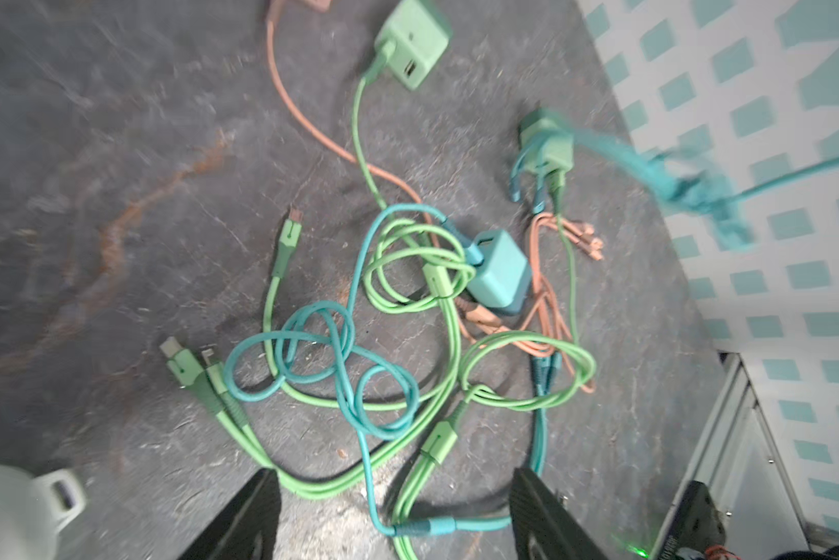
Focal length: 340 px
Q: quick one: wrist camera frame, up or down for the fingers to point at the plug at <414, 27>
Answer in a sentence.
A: In image space, the end effector points at the plug at <414, 27> after moving up.
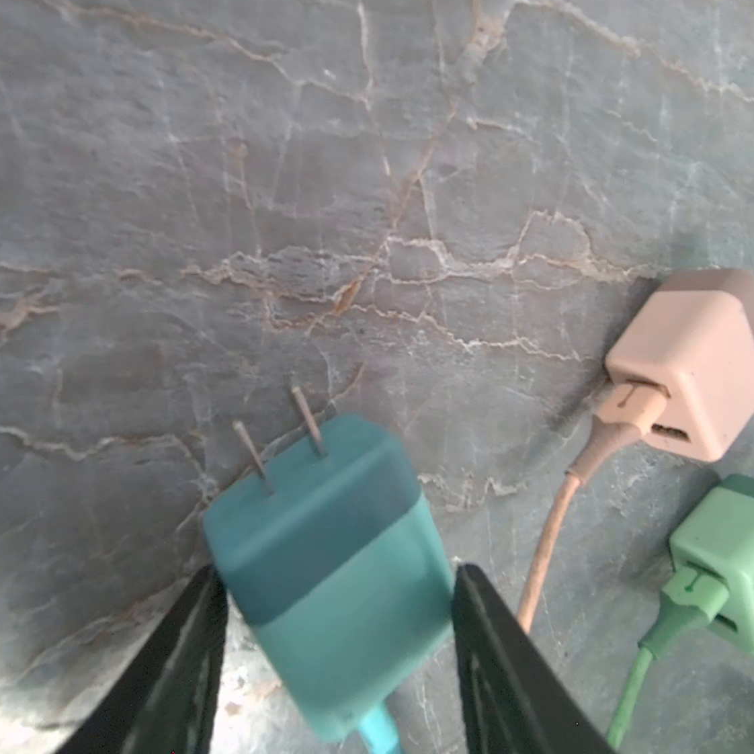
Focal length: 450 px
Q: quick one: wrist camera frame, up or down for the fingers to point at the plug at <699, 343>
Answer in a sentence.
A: In image space, the end effector points at the plug at <699, 343> after moving up.
